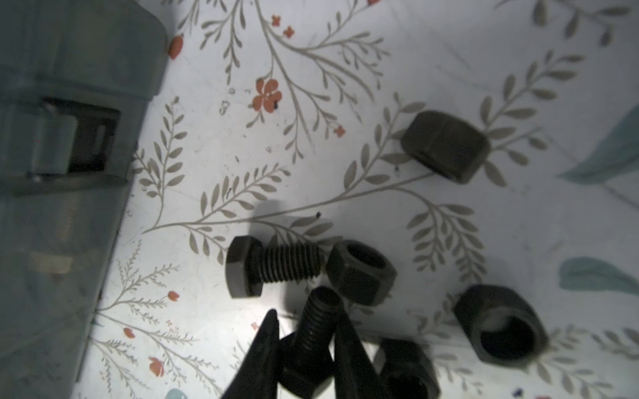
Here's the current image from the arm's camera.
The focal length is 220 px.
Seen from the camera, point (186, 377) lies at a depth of 124 mm.
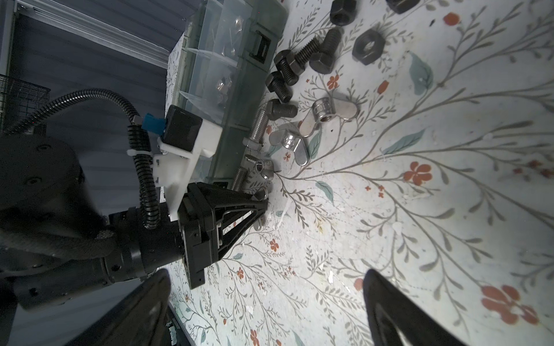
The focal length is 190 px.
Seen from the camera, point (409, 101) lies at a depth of 142 mm.
